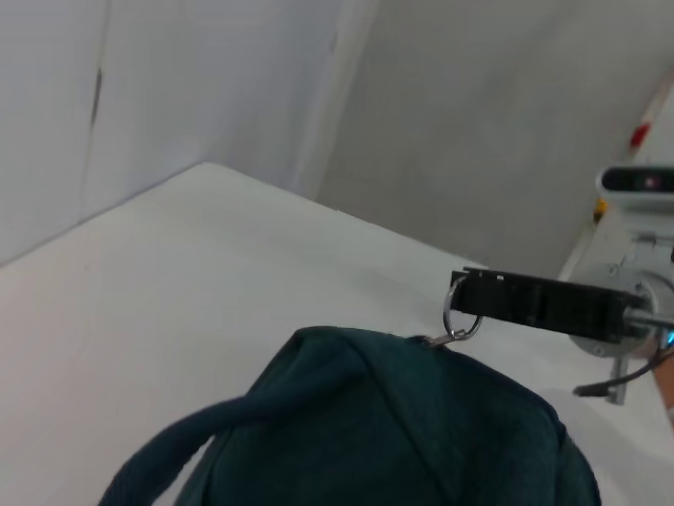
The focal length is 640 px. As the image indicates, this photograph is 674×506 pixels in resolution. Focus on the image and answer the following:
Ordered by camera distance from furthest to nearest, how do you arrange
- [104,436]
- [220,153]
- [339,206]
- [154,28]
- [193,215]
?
[339,206] > [220,153] > [193,215] > [154,28] > [104,436]

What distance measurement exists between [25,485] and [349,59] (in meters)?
1.129

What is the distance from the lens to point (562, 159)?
1.387 meters

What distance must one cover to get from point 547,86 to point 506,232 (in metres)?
0.330

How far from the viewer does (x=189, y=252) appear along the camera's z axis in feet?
2.051

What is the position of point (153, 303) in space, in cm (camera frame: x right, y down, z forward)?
(-14.8, 3.9, 53.8)

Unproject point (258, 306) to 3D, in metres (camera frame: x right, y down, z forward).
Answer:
(-0.065, 0.045, 0.579)

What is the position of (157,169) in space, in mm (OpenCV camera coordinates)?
(-189, -95, 705)

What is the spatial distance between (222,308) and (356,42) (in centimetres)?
92.2

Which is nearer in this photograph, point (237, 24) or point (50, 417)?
point (50, 417)

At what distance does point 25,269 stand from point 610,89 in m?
1.184

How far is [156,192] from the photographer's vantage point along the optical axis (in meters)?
0.714

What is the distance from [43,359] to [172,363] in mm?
87

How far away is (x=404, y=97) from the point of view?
55.65 inches

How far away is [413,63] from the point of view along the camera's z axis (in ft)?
4.536

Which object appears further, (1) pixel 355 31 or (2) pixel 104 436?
(1) pixel 355 31

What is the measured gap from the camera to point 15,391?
41.5 cm

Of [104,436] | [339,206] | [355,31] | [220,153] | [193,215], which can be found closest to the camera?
[104,436]

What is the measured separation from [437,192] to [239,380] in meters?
1.071

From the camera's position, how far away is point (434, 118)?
1.415 meters

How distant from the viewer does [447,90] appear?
54.55 inches

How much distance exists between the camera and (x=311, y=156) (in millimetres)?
1366
